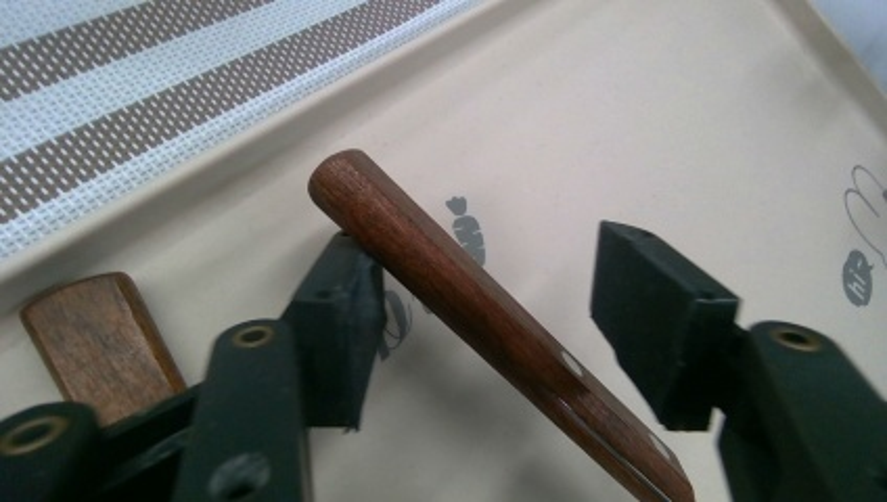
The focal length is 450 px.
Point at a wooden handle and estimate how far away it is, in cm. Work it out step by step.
Position in the image: (356, 193)
Opposite edges: (483, 357), (527, 312)
Span in pixels = √((527 - 483)² + (357 - 312)²) = 63 px
True span ≈ 1.1 cm
Depth = focal length × true span / span in pixels = 450 × 1.1 / 63 = 7.9 cm
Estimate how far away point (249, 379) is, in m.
0.054
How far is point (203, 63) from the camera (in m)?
0.113
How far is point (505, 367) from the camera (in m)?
0.080
